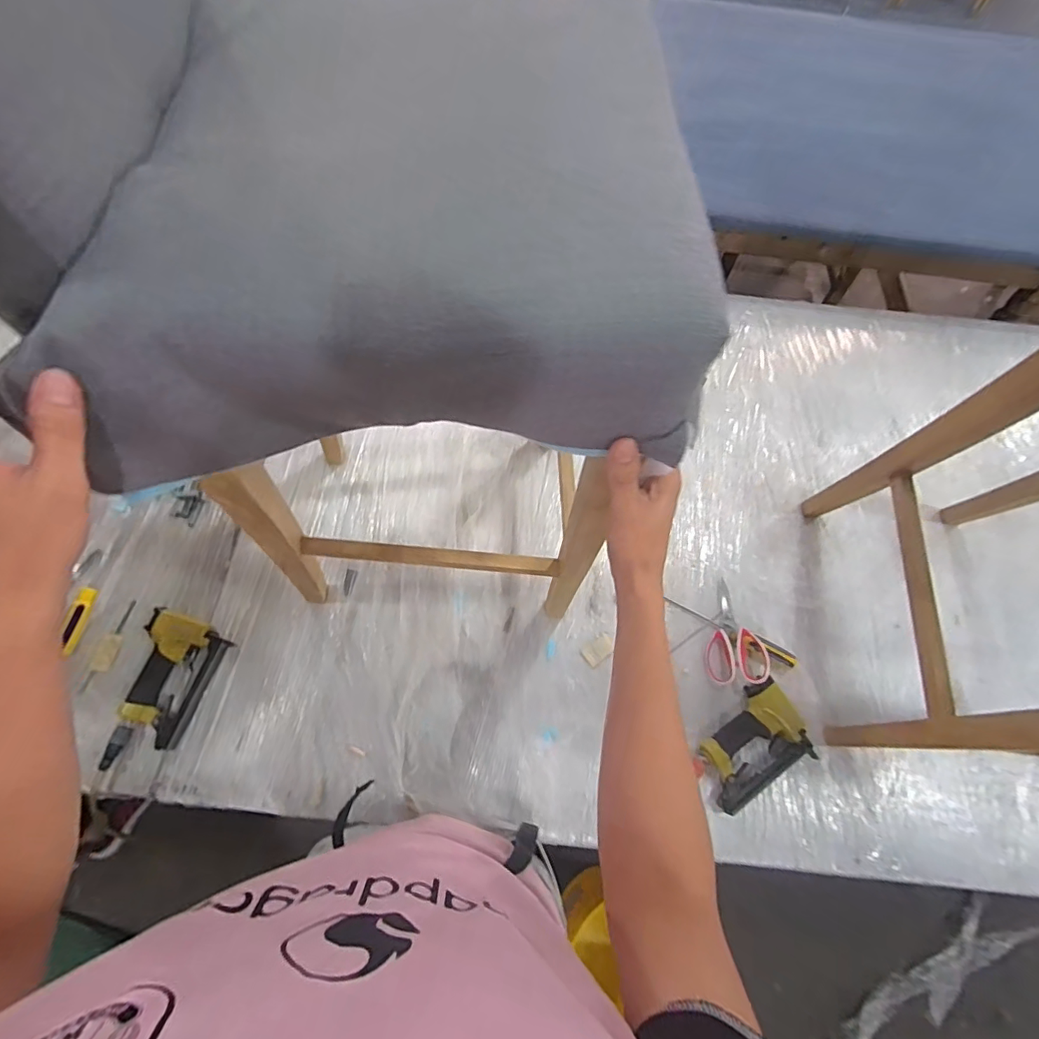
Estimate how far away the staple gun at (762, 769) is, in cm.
82.2
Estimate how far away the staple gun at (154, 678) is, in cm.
80.9
